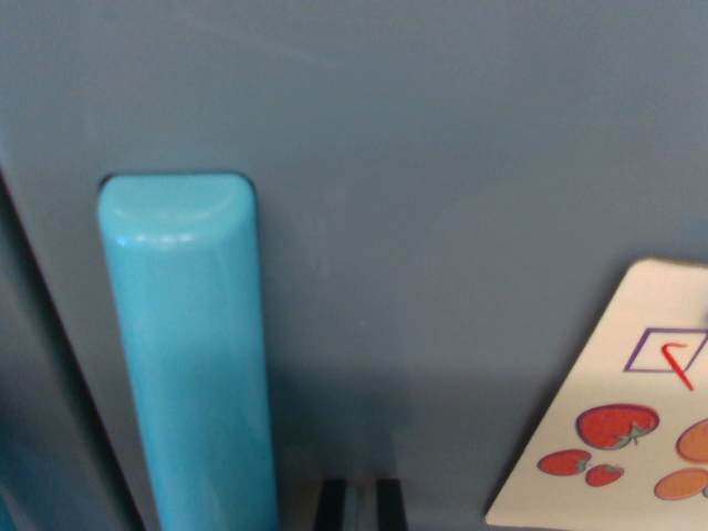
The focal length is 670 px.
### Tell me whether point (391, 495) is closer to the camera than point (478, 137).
No

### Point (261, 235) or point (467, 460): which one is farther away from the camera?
Point (467, 460)

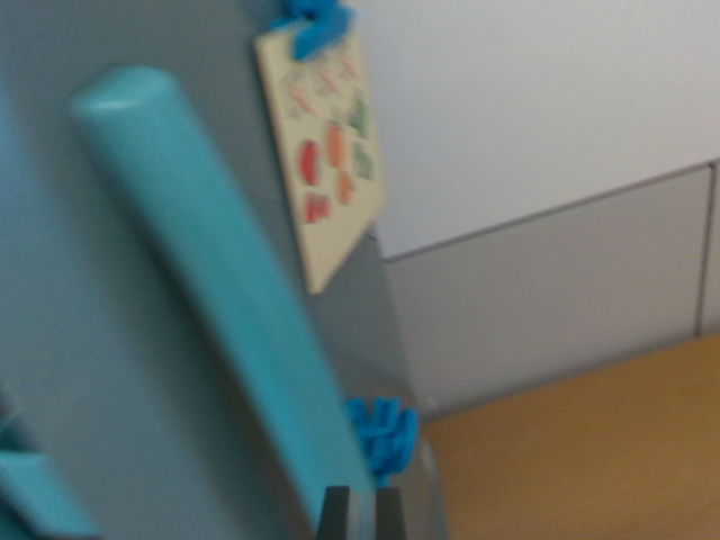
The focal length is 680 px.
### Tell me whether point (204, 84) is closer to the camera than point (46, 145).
No

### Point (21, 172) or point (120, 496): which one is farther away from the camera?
Point (120, 496)

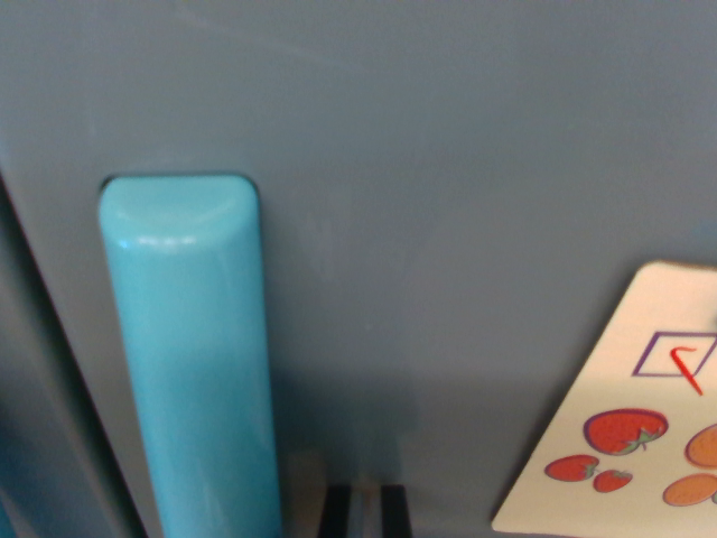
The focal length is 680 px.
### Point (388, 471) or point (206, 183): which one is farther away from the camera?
Point (388, 471)

